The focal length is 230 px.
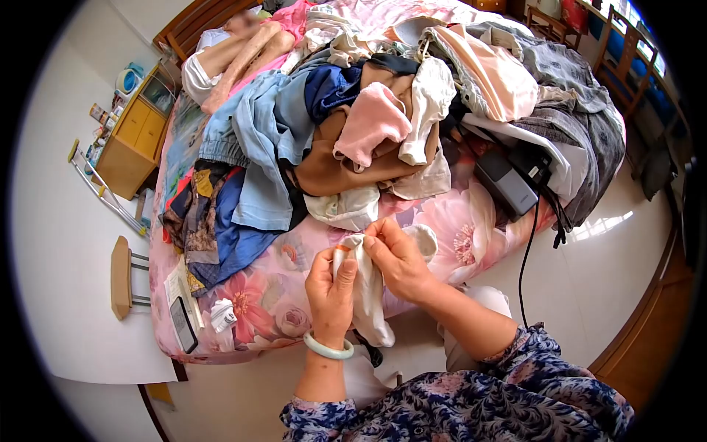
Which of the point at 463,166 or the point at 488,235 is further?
the point at 463,166

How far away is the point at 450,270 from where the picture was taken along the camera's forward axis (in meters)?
0.348

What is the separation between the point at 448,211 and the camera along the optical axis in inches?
14.46

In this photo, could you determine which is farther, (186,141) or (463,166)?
(186,141)

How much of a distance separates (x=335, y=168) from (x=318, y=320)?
24.7 cm

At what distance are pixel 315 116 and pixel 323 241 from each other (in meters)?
0.240

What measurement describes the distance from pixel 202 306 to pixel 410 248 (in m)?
0.537

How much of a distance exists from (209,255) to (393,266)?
1.379 feet

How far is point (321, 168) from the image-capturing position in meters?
0.403

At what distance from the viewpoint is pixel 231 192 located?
1.511 feet

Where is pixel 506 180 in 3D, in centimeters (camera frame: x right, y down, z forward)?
(25.7, -5.8, 32.1)

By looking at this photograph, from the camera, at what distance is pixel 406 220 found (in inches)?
15.03

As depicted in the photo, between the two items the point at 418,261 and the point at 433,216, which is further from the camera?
the point at 433,216

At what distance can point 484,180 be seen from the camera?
0.372m

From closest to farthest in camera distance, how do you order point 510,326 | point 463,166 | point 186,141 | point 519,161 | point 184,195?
point 510,326
point 519,161
point 463,166
point 184,195
point 186,141

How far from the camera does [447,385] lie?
23.4 centimetres

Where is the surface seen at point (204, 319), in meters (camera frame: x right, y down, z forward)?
(-0.382, 0.265, 0.431)

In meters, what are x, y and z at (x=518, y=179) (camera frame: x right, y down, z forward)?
(0.279, -0.060, 0.312)

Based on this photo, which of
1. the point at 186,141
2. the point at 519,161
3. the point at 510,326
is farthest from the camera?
the point at 186,141

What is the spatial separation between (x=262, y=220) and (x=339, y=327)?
0.297 meters

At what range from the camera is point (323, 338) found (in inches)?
10.54

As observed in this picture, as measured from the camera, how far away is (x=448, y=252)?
1.136 feet

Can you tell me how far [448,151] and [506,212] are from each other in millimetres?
158
